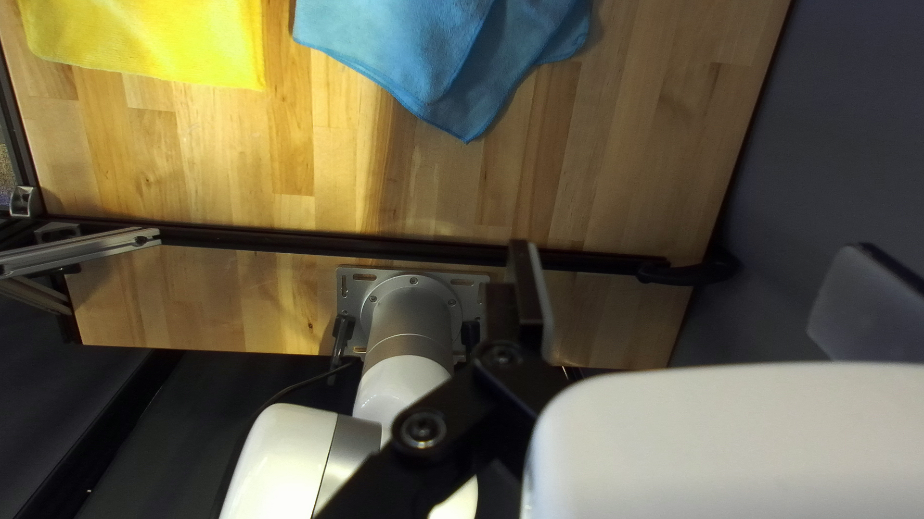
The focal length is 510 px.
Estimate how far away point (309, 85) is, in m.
0.519
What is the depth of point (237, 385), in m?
1.006
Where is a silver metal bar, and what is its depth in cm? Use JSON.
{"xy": [36, 258], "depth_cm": 47.9}
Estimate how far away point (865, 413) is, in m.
0.070
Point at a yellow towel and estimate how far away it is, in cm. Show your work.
Pixel: (178, 40)
Endpoints: (28, 44), (262, 44)
Apparent size = 262 - 28 = 234 px
Physical size ≈ 21.2 cm
Distance from the camera = focal length × physical size / apparent size = 510 × 21.2 / 234 = 46.2 cm
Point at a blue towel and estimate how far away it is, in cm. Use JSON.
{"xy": [447, 51], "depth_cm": 49.2}
